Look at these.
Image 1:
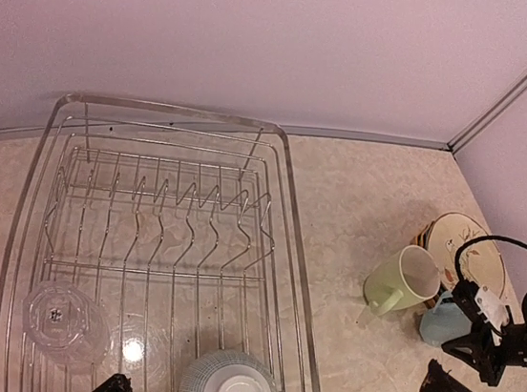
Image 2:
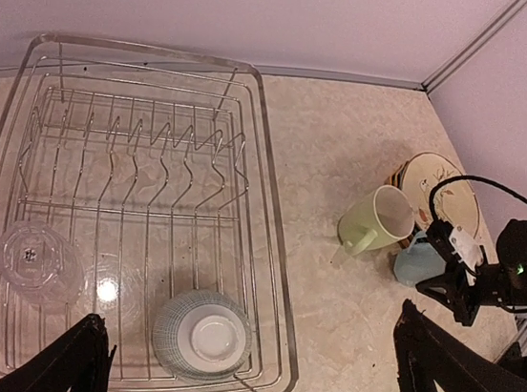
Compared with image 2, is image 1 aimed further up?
yes
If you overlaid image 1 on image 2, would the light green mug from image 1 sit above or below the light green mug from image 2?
below
